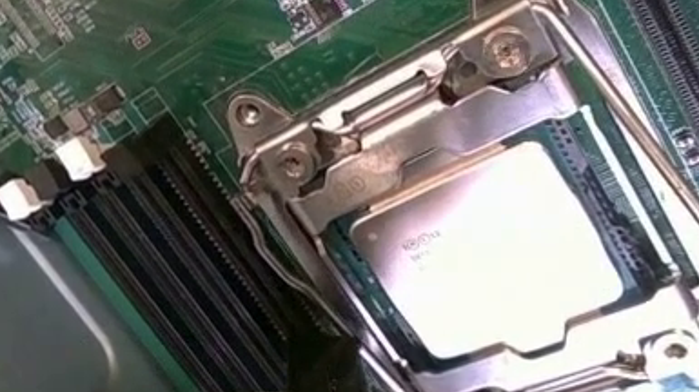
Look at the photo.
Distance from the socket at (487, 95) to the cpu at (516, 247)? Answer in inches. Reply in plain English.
1.2 inches or so.
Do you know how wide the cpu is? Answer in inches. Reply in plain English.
1.7 inches
